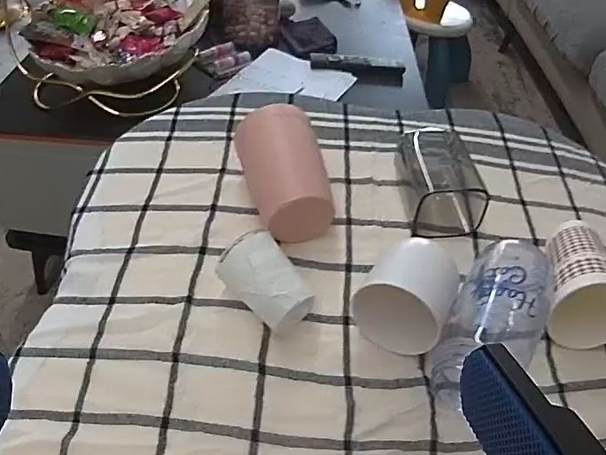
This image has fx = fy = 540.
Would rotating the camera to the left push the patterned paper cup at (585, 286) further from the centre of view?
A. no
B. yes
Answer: B.
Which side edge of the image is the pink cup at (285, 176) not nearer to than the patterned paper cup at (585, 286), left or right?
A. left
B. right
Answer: B.
